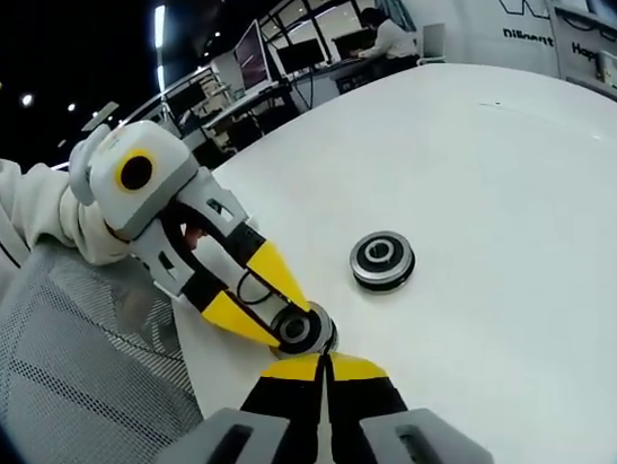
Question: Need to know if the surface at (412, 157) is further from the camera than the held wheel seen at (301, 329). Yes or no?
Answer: yes

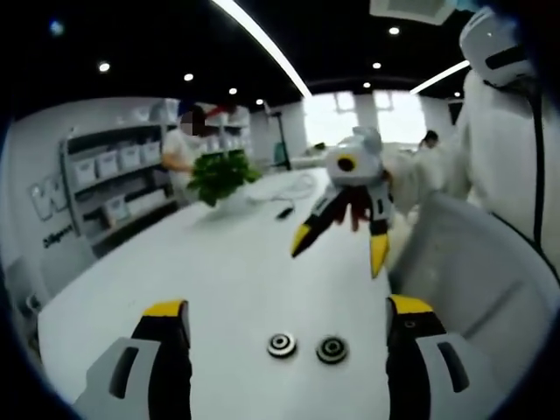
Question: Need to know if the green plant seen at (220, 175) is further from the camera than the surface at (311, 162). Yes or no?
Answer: no

